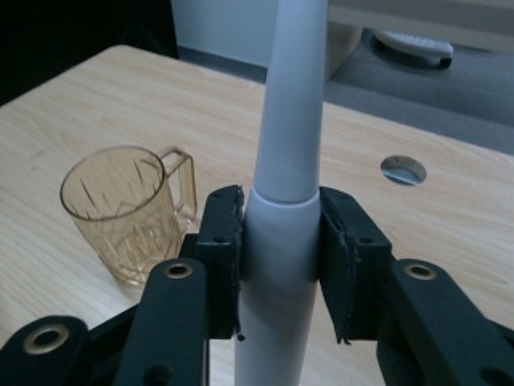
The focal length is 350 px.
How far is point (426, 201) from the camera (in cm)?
36.1
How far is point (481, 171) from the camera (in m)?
0.387
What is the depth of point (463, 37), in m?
1.128
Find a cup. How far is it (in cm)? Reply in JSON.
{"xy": [132, 219], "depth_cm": 24.1}
